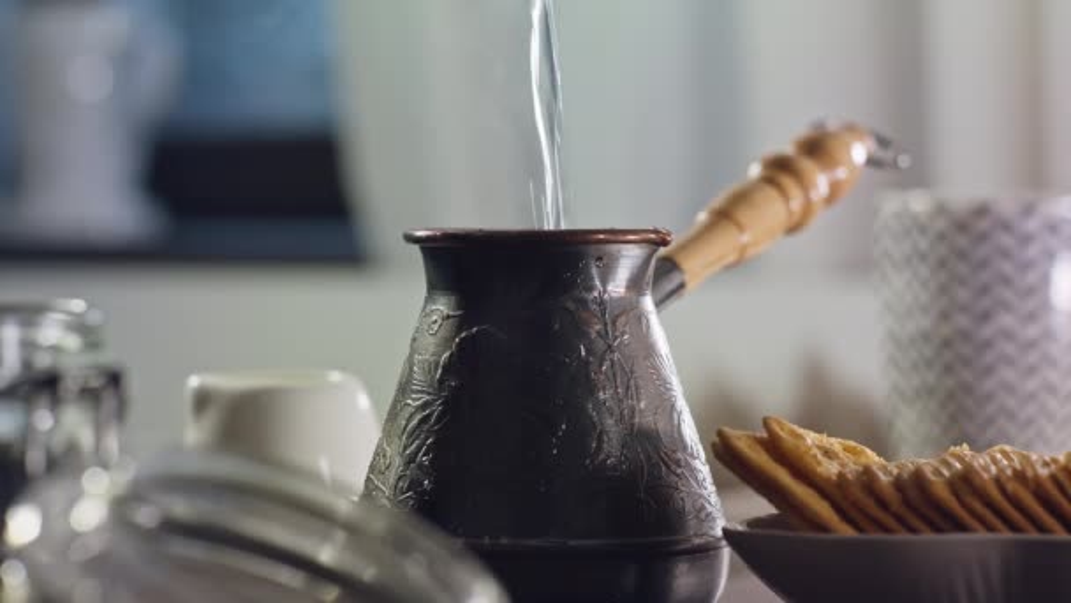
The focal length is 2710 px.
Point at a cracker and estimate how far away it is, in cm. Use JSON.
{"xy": [782, 478], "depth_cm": 67.9}
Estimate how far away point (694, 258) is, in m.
0.819
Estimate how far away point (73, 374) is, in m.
0.969
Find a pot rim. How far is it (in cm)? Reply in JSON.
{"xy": [534, 235], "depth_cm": 70.4}
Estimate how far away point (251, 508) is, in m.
0.519
